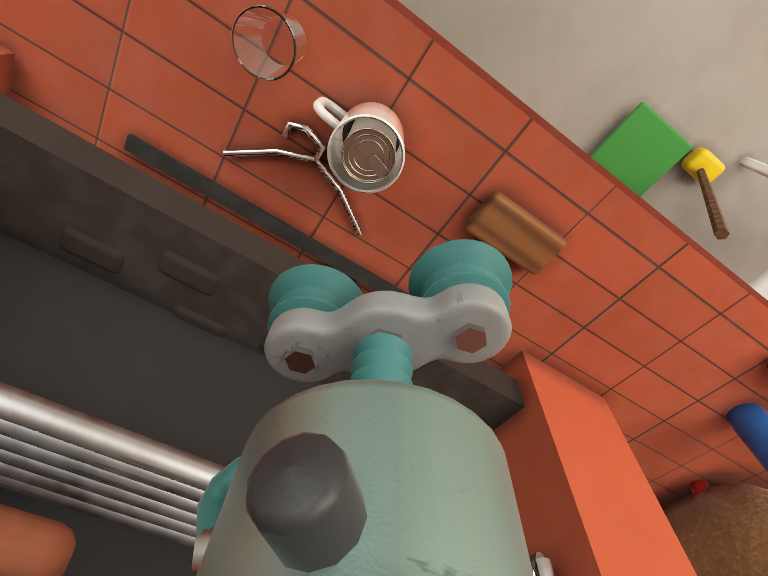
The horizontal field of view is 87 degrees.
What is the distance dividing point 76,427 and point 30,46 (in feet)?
1.621

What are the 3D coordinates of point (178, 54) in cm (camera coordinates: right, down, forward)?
(-25.5, -29.0, 50.3)

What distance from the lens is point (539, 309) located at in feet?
2.271

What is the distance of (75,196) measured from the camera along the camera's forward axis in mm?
495

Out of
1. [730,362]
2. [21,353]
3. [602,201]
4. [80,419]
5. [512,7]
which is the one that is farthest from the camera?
[512,7]

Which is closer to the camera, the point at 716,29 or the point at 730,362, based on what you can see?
the point at 730,362

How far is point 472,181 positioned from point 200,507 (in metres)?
0.556

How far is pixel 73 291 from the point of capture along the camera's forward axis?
527 mm

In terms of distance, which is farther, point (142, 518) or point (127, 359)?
point (127, 359)

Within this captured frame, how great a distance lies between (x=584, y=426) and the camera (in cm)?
67.0

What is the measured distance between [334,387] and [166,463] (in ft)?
1.125

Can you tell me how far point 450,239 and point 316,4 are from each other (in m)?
0.349

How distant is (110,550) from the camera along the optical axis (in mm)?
369

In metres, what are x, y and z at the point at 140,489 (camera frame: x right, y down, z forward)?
(-0.213, 0.176, 0.354)

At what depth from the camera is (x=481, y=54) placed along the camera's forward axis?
1246mm

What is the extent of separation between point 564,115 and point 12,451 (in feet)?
4.971

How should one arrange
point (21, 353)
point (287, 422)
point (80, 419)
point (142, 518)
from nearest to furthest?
point (287, 422), point (80, 419), point (142, 518), point (21, 353)

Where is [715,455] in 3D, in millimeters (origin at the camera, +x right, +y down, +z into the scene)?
(727, 367, 887)

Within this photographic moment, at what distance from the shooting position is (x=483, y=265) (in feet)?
0.387

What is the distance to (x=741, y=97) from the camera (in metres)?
1.279

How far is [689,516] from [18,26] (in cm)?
142.3

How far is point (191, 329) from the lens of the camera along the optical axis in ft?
1.931

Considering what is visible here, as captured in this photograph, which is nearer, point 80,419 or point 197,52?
point 80,419
